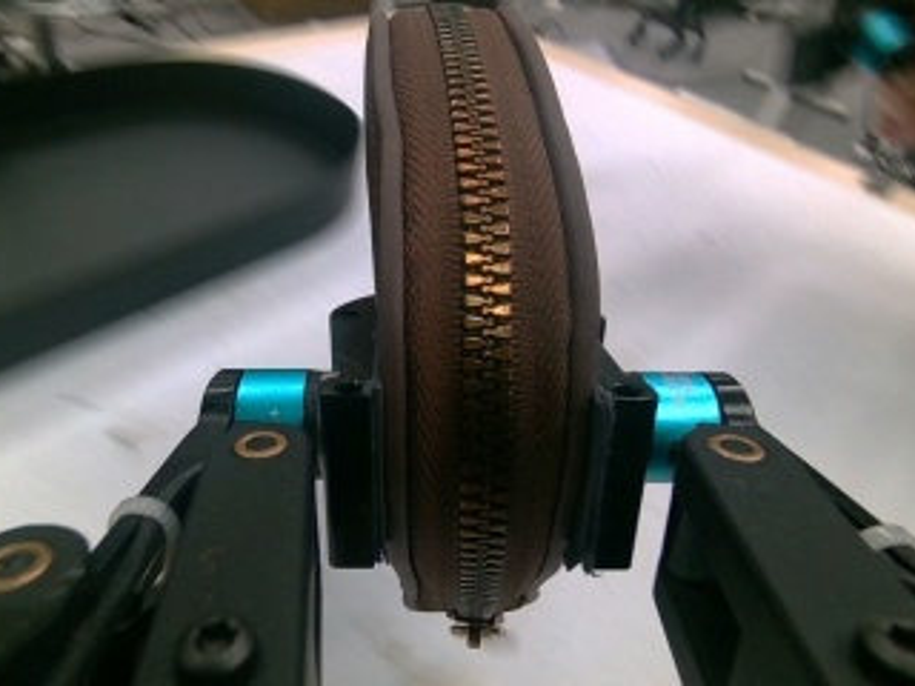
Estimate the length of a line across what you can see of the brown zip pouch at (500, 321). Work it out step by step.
Actual size ~ 2.9 cm
Edge pixels: (378, 328), (598, 316)
Size in pixels = sqrt((598 - 378)**2 + (328 - 316)**2) = 220 px
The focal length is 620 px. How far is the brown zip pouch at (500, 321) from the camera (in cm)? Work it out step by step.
Distance = focal length * actual size / size in pixels = 620 * 2.9 / 220 = 8.2 cm
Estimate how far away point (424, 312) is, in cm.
7.9
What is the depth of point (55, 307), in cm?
19.8
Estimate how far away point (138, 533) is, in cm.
6.8
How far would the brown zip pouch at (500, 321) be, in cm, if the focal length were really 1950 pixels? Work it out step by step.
Distance = focal length * actual size / size in pixels = 1950 * 2.9 / 220 = 25.7 cm
